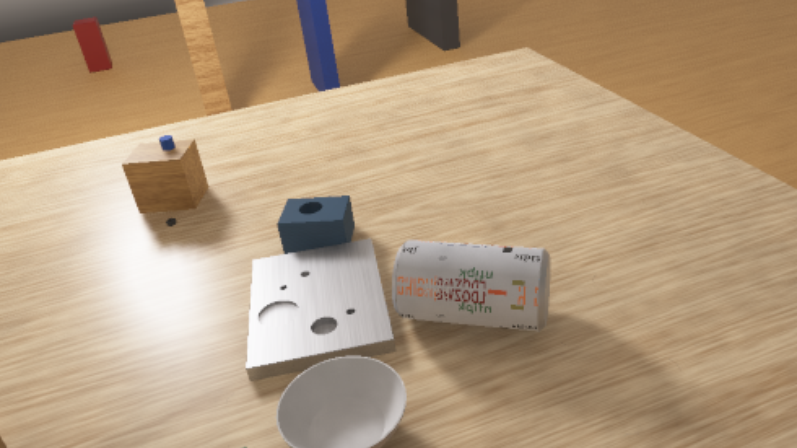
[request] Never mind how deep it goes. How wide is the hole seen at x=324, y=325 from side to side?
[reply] ~22 mm
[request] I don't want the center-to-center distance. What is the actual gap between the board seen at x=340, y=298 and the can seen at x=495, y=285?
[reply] ~7 mm
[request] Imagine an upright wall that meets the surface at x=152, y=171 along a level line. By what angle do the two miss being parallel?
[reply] ~0 deg
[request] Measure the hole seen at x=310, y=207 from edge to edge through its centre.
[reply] ~24 mm
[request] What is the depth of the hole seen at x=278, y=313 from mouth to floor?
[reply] ~3 mm
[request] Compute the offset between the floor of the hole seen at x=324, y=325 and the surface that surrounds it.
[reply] ~7 mm
